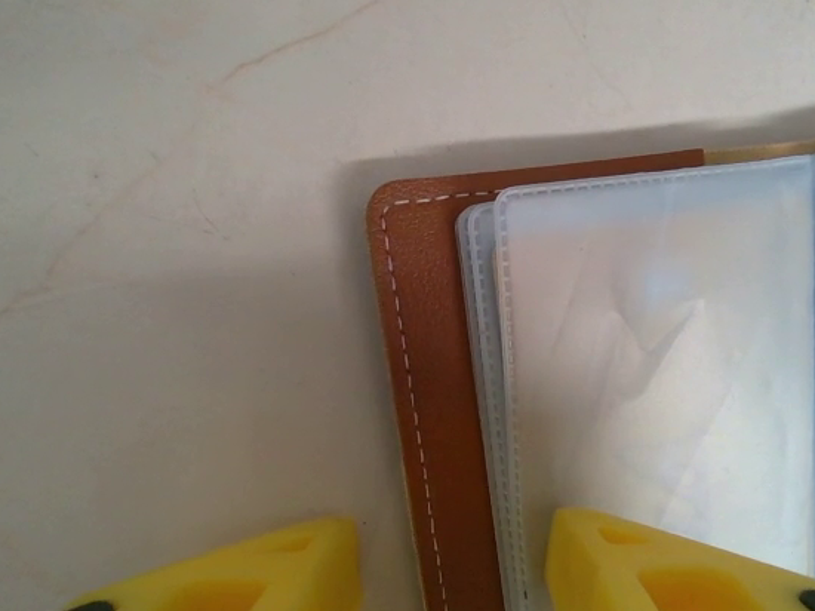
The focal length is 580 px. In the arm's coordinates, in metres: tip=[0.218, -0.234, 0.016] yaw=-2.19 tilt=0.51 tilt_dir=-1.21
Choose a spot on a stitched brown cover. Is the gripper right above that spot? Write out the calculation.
Stitched brown cover: pixel (428, 410)
Going straight down, the gripper lands at: (453, 536)
Gap right in the image: about -0.004 m
Gap up in the image: about 0.021 m
Image right, in the arm's axes = (cos(yaw), sin(yaw)) = (cos(-2.19), sin(-2.19)) = (-0.580, -0.814)
Image up, in the arm's axes = (-sin(yaw), cos(yaw)) = (0.814, -0.580)
Move = gap right * image right + gap up * image up = -0.004 * (-0.580, -0.814) + 0.021 * (0.814, -0.580) = (0.019, -0.009) m
Target = tip + move = (0.218, -0.234) + (0.019, -0.009) = (0.237, -0.243) m
Length of the move = sqrt(0.019^2 + (-0.009)^2) = 0.021 m
Lined up (within 0.02 m)? 0.021 >= 0.02, so no
